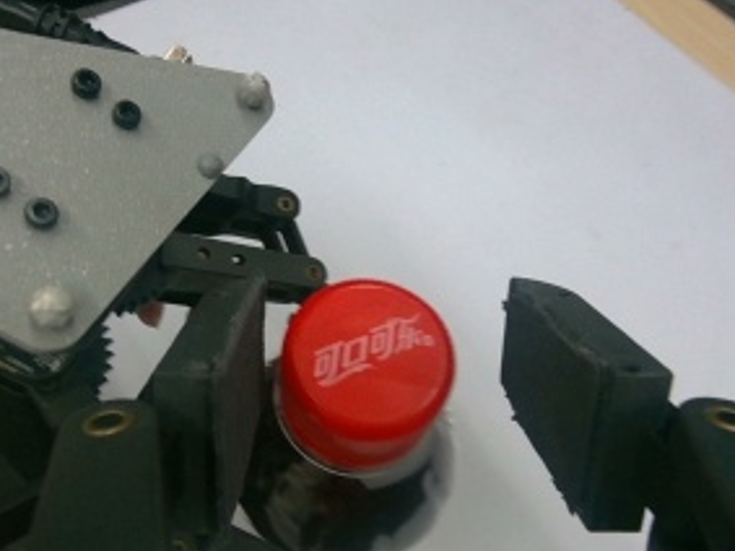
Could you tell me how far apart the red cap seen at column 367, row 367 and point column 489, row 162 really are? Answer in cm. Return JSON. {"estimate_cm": 31}
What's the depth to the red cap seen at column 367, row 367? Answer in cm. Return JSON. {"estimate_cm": 9}
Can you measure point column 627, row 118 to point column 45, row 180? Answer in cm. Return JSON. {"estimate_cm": 42}
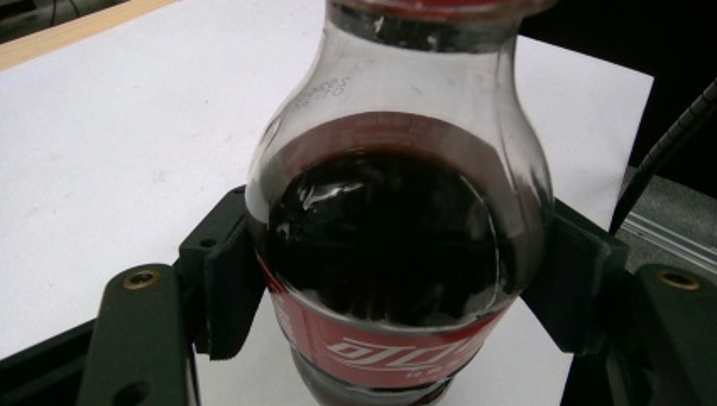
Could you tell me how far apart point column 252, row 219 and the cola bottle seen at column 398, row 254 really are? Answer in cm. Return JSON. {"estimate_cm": 3}
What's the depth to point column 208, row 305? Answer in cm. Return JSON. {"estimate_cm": 8}
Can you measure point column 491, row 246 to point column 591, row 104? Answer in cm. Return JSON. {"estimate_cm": 35}
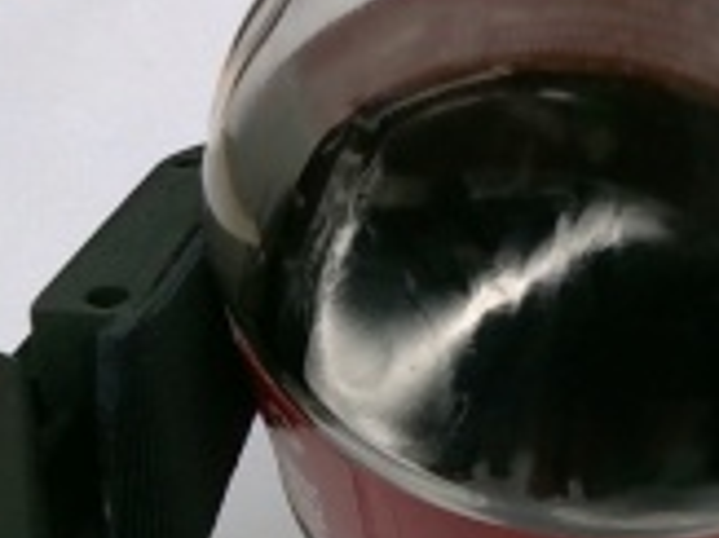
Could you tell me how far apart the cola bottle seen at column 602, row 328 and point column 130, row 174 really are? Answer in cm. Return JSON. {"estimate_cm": 22}
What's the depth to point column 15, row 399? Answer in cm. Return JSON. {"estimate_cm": 7}
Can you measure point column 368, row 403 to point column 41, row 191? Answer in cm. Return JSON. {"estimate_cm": 21}
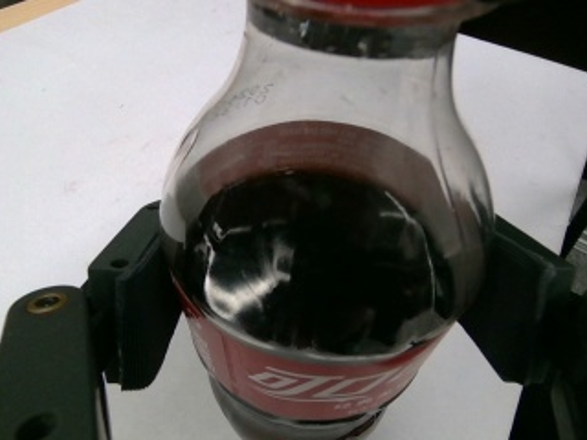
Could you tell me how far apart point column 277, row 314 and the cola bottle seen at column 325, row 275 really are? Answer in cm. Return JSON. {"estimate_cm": 1}
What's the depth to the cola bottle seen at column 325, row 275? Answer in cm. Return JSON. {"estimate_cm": 7}
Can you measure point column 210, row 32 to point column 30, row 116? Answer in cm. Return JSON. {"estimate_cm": 19}
